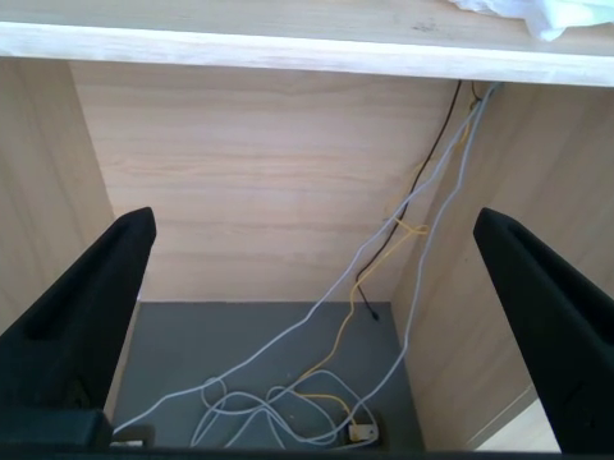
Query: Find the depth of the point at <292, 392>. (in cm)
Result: It's roughly 105.1 cm from the lens.
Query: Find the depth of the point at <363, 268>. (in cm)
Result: It's roughly 114.0 cm from the lens.
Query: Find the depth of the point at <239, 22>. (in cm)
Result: It's roughly 24.7 cm from the lens.
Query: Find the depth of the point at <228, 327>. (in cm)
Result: It's roughly 113.9 cm from the lens.
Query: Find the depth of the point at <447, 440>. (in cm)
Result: It's roughly 91.3 cm from the lens.
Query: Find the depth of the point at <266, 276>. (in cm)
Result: It's roughly 113.7 cm from the lens.
